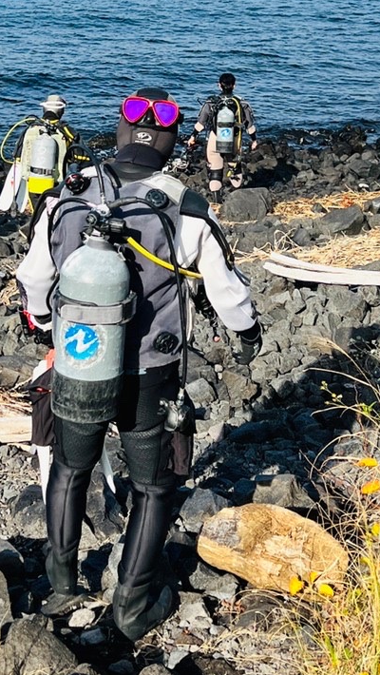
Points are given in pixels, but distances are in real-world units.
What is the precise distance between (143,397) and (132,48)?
1070 inches

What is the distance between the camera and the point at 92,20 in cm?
3492

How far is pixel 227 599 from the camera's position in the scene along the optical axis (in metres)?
5.76

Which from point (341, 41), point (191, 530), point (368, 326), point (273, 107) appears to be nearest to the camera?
point (191, 530)

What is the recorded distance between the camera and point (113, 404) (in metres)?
4.94

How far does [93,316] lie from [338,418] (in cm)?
381

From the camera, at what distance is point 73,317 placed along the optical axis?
470 cm

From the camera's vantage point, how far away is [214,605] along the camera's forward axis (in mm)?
5768

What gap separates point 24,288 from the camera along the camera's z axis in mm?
5322

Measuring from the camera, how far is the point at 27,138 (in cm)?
1091

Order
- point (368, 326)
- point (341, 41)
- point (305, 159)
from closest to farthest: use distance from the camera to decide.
point (368, 326) < point (305, 159) < point (341, 41)

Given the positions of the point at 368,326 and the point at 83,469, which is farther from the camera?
the point at 368,326

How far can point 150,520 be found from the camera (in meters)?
5.30

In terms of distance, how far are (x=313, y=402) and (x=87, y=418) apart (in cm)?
377

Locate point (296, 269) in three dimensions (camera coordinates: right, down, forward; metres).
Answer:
(1.04, -0.67, 10.70)

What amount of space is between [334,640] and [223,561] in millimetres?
1004

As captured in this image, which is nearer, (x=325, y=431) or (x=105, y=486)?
(x=105, y=486)

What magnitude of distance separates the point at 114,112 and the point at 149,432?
20073 mm

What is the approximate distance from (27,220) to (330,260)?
4.91 meters

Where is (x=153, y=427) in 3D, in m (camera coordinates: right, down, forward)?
(-0.17, 0.41, 5.20)

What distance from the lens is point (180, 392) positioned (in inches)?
207

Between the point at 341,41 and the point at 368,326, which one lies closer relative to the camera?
the point at 368,326

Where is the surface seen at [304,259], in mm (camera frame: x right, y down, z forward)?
(1201, -829, 11510)
